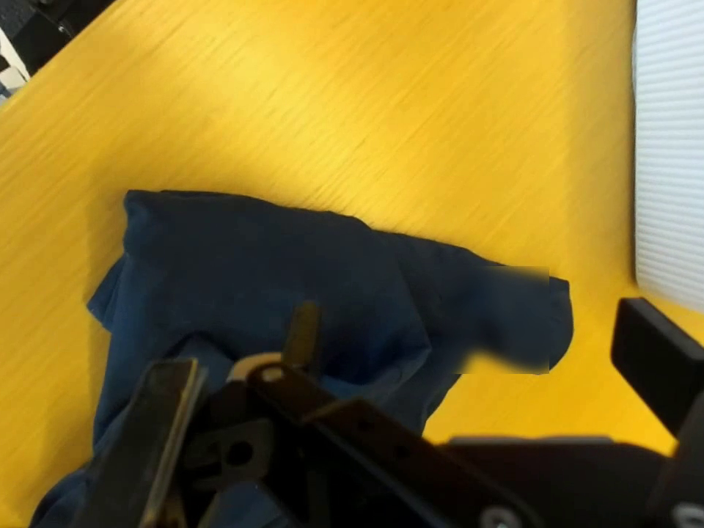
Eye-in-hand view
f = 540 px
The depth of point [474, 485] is 7.7 cm.
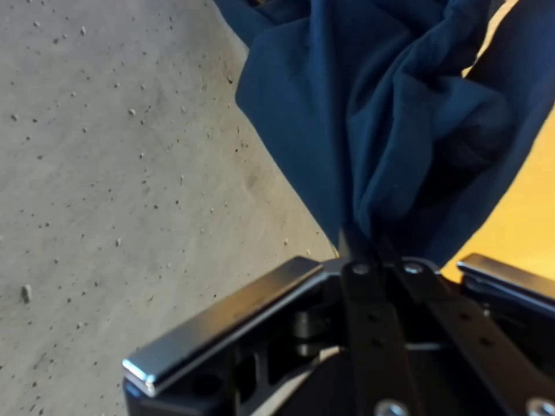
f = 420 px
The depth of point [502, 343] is 8.6 cm.
